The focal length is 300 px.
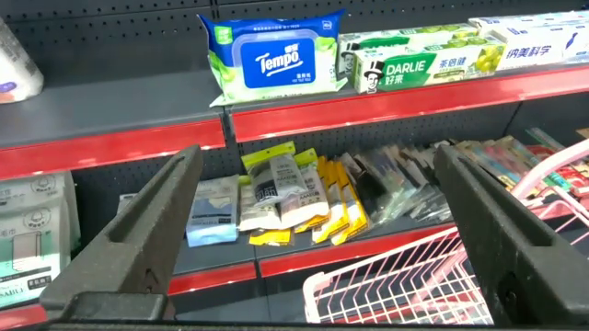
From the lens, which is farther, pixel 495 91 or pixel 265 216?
pixel 265 216

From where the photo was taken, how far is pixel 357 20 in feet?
2.09

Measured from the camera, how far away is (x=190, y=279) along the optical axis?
28.18 inches

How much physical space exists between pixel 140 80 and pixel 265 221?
417mm

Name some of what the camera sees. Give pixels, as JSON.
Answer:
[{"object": "cart", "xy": [405, 285]}]

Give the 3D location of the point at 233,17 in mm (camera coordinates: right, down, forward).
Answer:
(-117, -302, 614)

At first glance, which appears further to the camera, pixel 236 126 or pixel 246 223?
pixel 246 223

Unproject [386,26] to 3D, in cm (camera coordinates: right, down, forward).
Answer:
(19.6, -28.6, 61.9)

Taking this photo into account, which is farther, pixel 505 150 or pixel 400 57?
pixel 505 150

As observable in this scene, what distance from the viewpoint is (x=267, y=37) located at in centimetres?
38.4

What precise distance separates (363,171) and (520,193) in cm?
38.3

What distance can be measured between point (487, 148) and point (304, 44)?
819 millimetres

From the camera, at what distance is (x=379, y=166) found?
0.86 meters

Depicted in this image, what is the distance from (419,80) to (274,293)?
0.83 metres

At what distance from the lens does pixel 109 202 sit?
84.5 cm

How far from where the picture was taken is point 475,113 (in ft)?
3.07

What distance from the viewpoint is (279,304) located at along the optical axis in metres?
1.01

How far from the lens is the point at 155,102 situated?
0.44m
